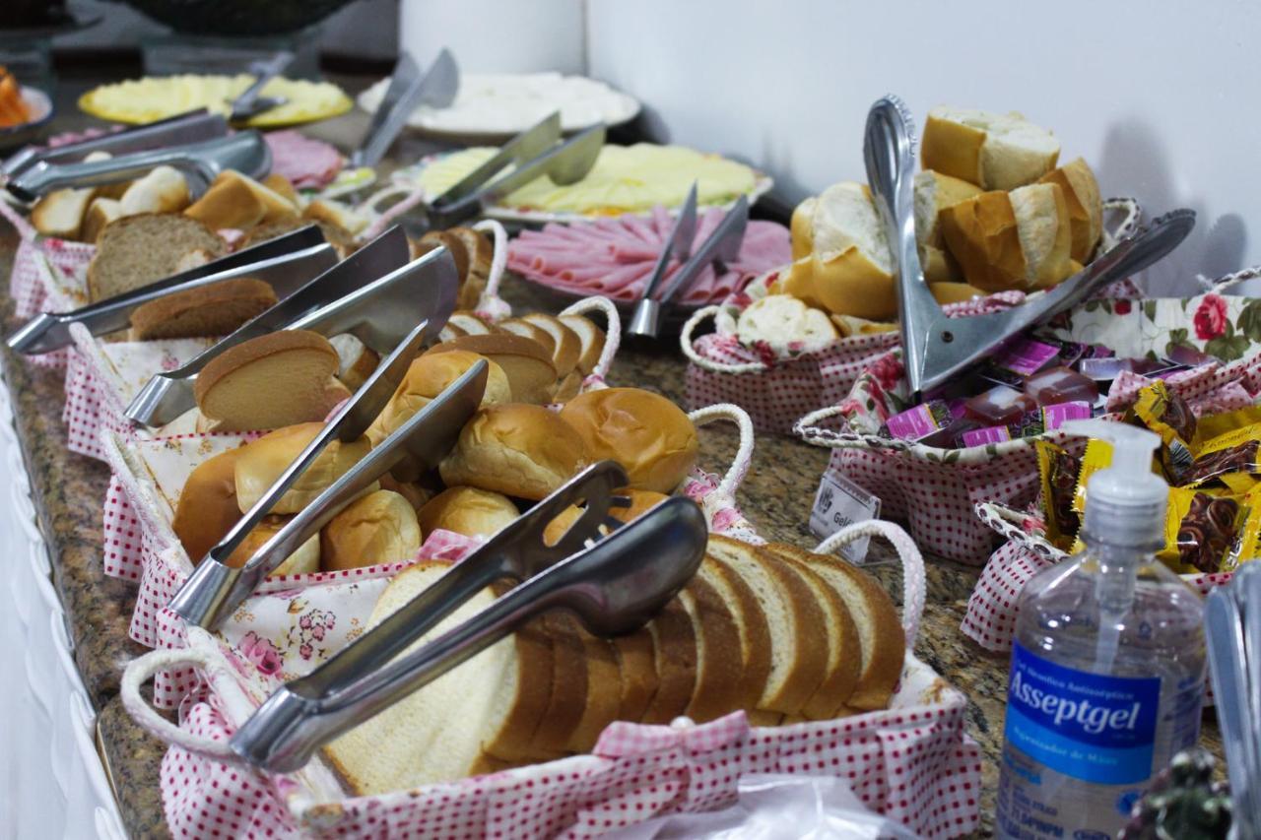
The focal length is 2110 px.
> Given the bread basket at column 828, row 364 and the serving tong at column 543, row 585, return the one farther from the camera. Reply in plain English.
The bread basket.
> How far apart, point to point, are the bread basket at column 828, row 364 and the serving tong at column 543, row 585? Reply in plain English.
Around 458mm, point to point.
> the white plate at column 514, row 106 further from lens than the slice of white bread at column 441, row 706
yes
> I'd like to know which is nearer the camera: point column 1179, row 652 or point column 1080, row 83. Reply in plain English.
Point column 1179, row 652 is the nearer one.
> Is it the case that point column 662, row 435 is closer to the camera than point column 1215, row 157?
yes
